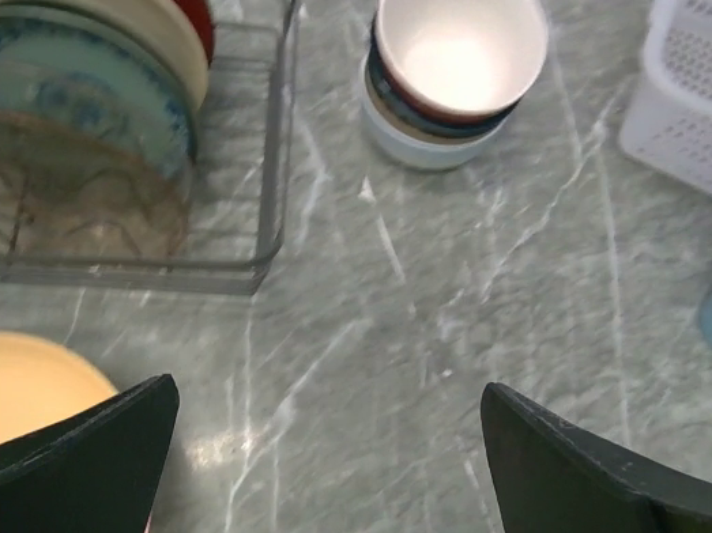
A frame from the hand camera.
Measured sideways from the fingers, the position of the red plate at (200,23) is 96mm left.
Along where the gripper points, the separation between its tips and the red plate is 299mm.
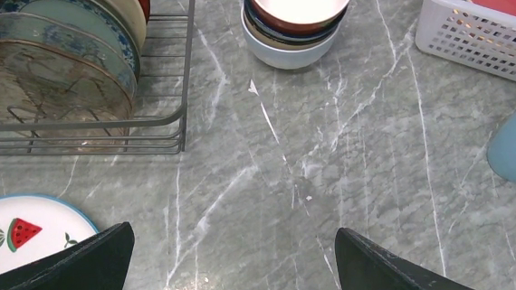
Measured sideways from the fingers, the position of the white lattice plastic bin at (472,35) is 261mm right.
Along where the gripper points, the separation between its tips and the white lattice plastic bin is 317mm.
